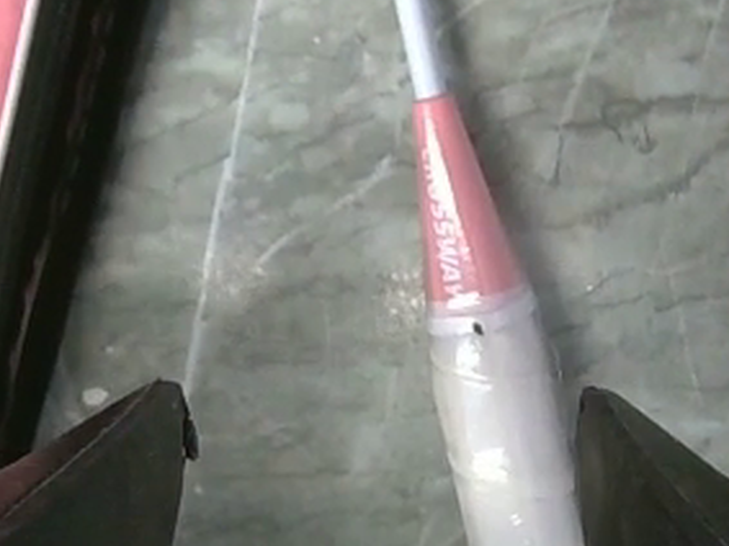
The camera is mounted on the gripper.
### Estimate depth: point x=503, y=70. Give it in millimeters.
approximately 219 mm

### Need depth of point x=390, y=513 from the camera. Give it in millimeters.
approximately 258 mm

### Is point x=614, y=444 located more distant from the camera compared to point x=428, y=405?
no

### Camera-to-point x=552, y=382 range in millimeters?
approximately 226 mm

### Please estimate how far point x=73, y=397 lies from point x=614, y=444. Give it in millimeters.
approximately 198 mm

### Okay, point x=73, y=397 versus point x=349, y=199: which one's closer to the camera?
point x=349, y=199

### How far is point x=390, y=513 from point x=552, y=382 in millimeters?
approximately 60 mm

